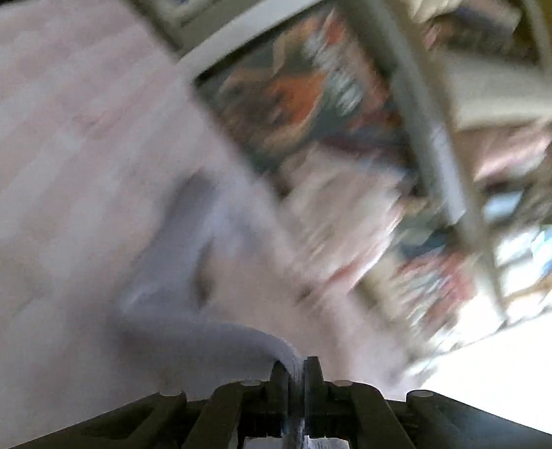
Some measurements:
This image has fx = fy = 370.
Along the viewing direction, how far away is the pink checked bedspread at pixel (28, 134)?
approximately 22.8 cm
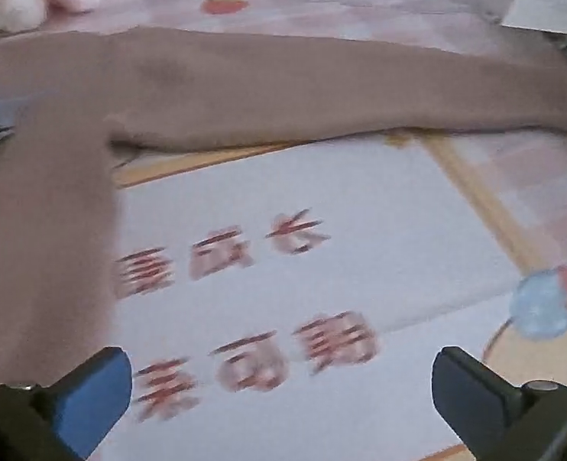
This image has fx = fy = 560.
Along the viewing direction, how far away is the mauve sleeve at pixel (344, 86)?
approximately 35.2 cm
